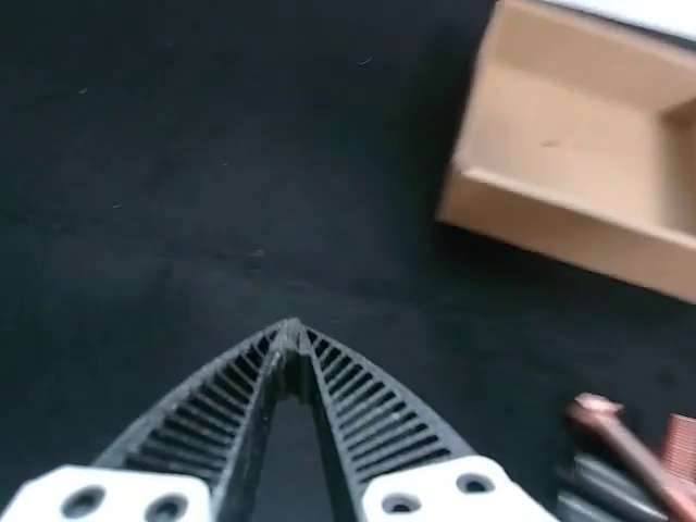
### I want to know how far the point at (423, 92) is from the camera. Use millimetres. No need to be exact.
about 293 millimetres

### Compute the depth of the point at (133, 473) in camera coordinates. Use millimetres. No need to be exact.
about 74 millimetres

### Is the point at (500, 60) nearer the camera than the point at (188, 368), or is it the reverse?
the point at (188, 368)

